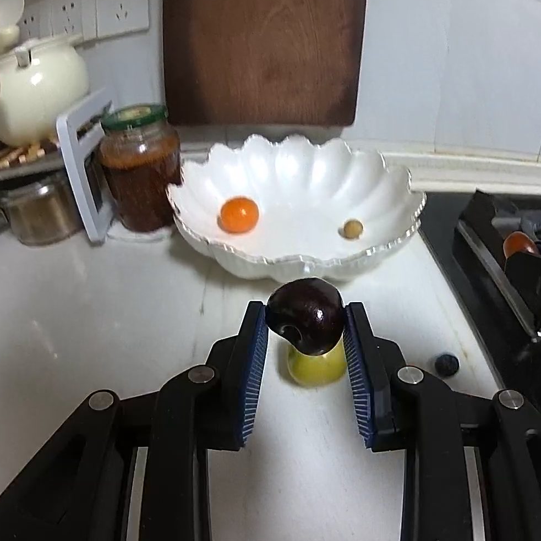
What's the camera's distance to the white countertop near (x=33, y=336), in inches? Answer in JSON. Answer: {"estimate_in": 9.7}
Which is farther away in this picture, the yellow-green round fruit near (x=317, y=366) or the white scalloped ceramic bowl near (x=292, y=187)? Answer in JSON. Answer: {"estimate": "white scalloped ceramic bowl"}
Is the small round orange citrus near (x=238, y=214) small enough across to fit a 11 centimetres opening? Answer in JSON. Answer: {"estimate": true}
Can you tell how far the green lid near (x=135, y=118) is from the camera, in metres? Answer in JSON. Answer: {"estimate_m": 0.325}
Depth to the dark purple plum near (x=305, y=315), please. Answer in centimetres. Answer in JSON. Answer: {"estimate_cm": 11.0}
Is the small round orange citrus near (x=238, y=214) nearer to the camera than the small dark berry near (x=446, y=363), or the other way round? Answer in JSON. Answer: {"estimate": "small dark berry"}
